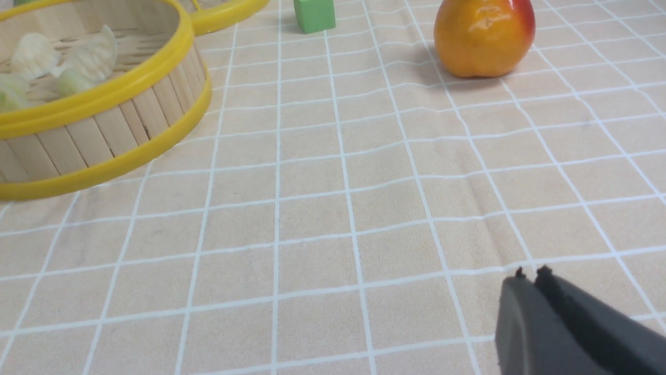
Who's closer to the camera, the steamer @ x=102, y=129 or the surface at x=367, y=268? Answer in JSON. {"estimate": "surface at x=367, y=268"}
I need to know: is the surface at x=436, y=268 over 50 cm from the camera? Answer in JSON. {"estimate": false}
